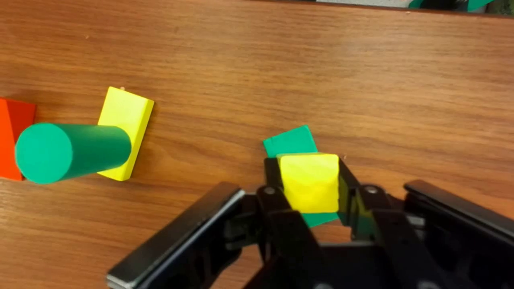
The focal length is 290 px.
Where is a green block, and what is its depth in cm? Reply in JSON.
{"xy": [292, 142], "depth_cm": 17.9}
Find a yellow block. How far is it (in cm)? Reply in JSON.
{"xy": [309, 184], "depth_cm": 15.8}
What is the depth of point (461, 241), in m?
0.104
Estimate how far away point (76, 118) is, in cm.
22.3
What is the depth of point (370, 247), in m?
0.091
